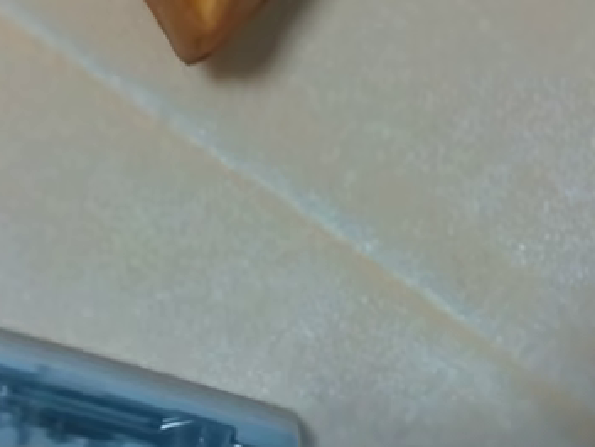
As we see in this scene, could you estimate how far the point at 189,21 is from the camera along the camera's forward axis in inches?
9.54

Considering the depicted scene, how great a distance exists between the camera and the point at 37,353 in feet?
0.94

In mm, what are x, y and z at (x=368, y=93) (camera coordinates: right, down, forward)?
(19, -36, 284)

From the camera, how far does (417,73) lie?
28.4 centimetres

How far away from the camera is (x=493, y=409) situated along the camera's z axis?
314 millimetres

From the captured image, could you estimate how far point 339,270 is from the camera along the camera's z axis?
0.30m

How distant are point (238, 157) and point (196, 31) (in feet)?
0.17

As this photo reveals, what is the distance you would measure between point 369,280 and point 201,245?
1.98 inches

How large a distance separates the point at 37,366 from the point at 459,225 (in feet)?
0.41

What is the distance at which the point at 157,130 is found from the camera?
282 mm

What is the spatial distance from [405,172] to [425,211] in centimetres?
1.3

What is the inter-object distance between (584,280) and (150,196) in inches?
5.10

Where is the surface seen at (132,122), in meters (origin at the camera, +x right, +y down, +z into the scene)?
(-0.045, -0.027, 0.281)

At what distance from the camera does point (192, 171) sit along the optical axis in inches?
11.25

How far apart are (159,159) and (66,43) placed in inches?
1.53

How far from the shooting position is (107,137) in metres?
0.28

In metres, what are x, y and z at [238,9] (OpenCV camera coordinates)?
(-0.014, -0.051, 0.246)

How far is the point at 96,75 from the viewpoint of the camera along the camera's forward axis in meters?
0.28
